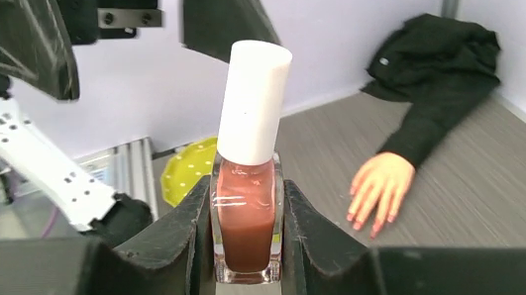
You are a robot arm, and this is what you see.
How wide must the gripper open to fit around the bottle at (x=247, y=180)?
approx. 2 centimetres
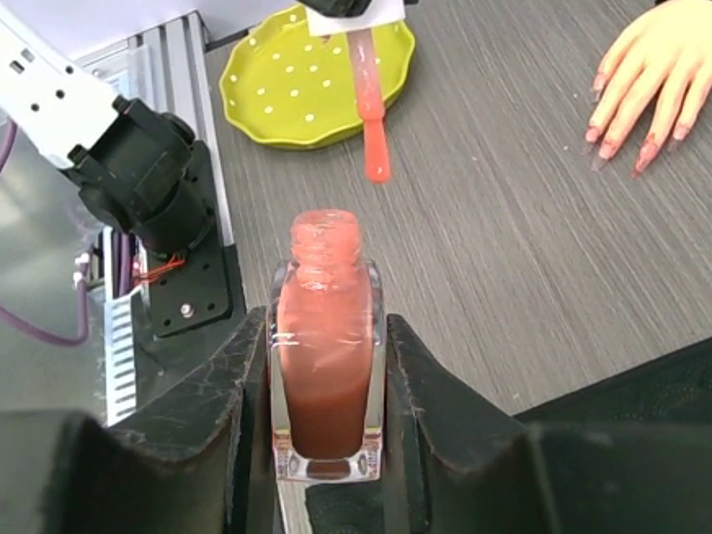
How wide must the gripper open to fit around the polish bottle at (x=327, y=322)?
approx. 2 centimetres
